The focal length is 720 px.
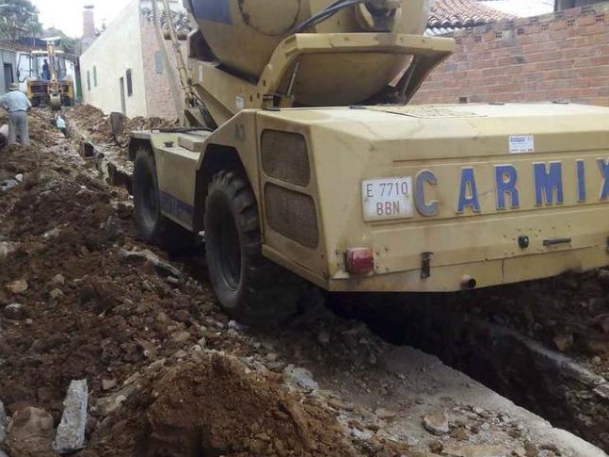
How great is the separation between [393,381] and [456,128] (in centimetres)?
144

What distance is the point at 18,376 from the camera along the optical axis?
3.78 metres

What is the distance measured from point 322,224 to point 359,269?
0.90 ft

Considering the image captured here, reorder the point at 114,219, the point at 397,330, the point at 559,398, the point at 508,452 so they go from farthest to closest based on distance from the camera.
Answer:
the point at 114,219, the point at 397,330, the point at 559,398, the point at 508,452

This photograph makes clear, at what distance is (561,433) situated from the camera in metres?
3.47

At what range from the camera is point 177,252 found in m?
6.54

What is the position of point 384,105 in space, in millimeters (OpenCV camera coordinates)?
(555, -856, 5002)

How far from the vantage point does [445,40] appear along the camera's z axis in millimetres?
5031

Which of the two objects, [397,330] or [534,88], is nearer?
[397,330]

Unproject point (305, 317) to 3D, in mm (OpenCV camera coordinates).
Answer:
(6, 582, 4738)

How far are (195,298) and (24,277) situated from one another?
4.40 feet

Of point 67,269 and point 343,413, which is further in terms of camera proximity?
point 67,269

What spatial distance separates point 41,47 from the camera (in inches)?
2170

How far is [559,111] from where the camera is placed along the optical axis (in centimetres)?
424

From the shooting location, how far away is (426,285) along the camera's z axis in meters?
3.63

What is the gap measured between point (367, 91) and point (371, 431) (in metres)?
2.71

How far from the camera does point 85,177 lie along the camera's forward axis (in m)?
9.91

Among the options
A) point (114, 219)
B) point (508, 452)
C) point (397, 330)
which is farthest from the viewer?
point (114, 219)

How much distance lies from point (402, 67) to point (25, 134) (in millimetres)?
12471

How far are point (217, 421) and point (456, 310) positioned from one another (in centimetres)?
260

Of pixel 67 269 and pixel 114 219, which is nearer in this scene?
pixel 67 269

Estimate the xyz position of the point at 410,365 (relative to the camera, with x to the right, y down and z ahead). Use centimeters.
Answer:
(62, 80, 422)

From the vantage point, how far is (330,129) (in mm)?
3469
